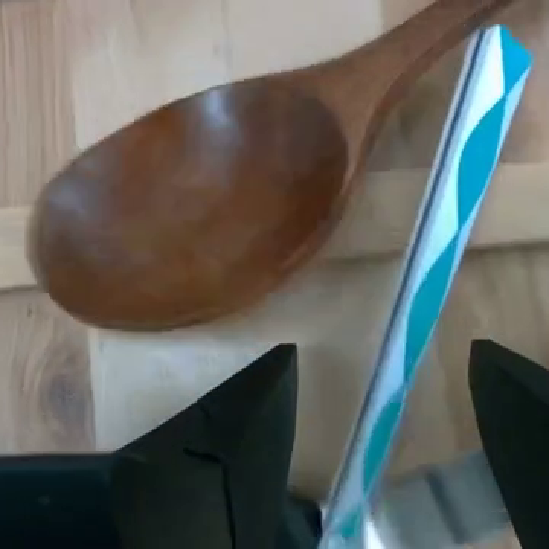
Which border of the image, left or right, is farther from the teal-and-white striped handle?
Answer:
left
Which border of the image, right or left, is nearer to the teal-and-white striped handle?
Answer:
right
